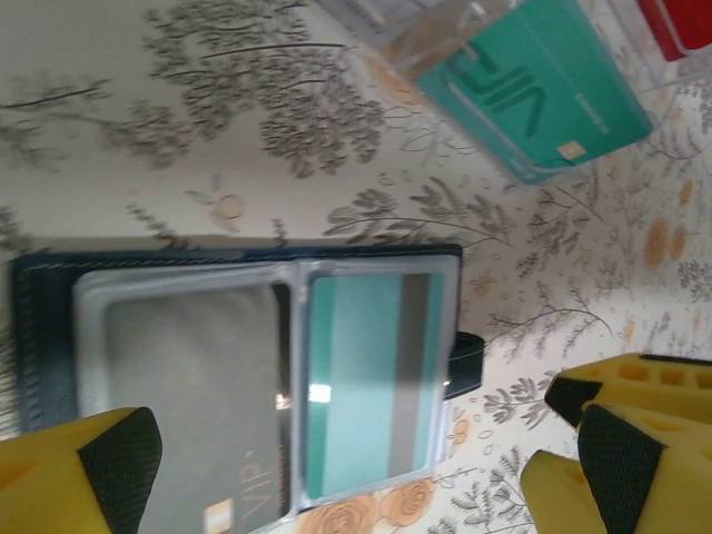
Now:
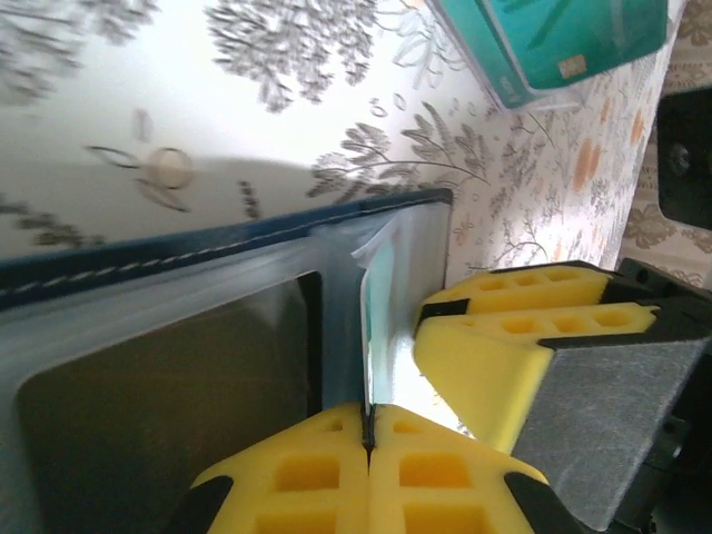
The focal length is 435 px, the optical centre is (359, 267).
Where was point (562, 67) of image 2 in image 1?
[561, 150]
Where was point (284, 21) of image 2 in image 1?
[310, 126]
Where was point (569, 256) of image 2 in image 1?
[651, 338]
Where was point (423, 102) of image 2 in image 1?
[430, 177]
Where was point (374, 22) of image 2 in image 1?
[382, 123]
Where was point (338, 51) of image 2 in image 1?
[351, 142]
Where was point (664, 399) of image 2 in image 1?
hidden
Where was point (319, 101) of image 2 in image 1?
[335, 173]
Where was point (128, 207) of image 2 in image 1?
[203, 225]
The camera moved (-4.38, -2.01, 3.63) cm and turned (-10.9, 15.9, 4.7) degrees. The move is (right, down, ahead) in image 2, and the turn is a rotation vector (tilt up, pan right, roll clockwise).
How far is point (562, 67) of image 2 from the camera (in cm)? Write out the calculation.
Same point in image 1: (561, 150)
Lens distortion: small
Corrected for the turn = (561, 150) rotated by (10.9, -15.9, -4.7) degrees = (424, 58)
Parallax in x = 424 − 562 = -138 px
Pixels from centre = 424 − 359 = 65 px
Depth = (focal length × move right − pixels from centre × move ahead) / parallax = (435 × (-4.38) − 65 × 3.63) / (-138) = (-1905.3 − 235.95) / (-138) = -2141.25 / (-138) = 15.5 cm
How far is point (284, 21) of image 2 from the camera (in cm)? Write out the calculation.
Same point in image 1: (310, 126)
Lens distortion: small
Corrected for the turn = (310, 126) rotated by (10.9, -15.9, -4.7) degrees = (152, 21)
Parallax in x = 152 − 284 = -132 px
Pixels from centre = 152 − 359 = -207 px
Depth = (focal length × move right − pixels from centre × move ahead) / parallax = (435 × (-4.38) − (-207) × 3.63) / (-132) = (-1905.3 − (-751.41)) / (-132) = -1153.89 / (-132) = 8.7 cm
